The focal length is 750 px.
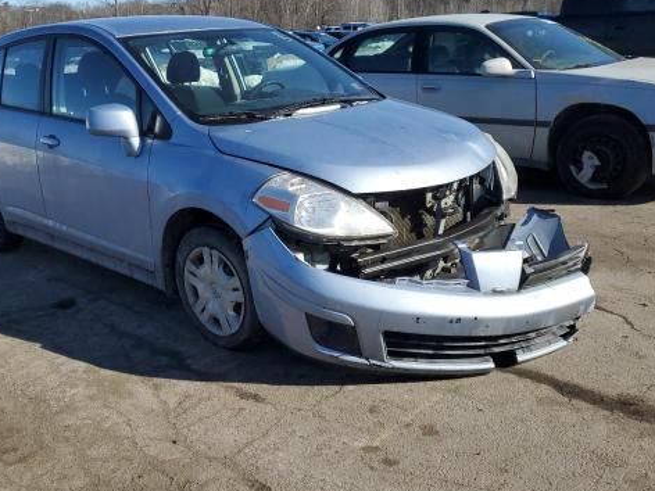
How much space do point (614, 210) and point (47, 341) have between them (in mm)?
4520

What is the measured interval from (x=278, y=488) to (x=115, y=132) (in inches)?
82.5

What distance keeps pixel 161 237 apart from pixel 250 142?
78 centimetres

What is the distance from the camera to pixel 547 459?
2.95 metres

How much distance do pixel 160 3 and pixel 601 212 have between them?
54091 mm

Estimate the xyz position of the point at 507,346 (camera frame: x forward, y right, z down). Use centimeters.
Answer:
(340, 80, 45)

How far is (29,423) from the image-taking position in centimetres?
340

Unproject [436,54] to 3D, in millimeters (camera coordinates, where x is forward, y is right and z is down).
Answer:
(7307, 1062, -1865)

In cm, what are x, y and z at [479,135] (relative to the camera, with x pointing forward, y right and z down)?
(418, 84, -61)

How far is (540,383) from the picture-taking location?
3.52 m

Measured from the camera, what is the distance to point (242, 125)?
389 cm

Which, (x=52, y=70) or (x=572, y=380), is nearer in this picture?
(x=572, y=380)

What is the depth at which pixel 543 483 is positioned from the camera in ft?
9.22

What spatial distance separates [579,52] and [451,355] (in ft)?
15.5

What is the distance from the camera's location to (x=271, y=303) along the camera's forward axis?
345 cm

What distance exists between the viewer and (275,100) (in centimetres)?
426

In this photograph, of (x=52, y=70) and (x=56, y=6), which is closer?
(x=52, y=70)

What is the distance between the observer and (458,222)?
380 cm

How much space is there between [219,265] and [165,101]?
97 centimetres

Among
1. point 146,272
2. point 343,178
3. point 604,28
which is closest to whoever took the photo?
point 343,178

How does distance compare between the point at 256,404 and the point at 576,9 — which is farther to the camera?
the point at 576,9

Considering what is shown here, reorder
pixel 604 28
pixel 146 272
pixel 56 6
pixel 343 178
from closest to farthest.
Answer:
pixel 343 178
pixel 146 272
pixel 604 28
pixel 56 6

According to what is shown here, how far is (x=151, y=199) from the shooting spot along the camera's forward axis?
3.99 m
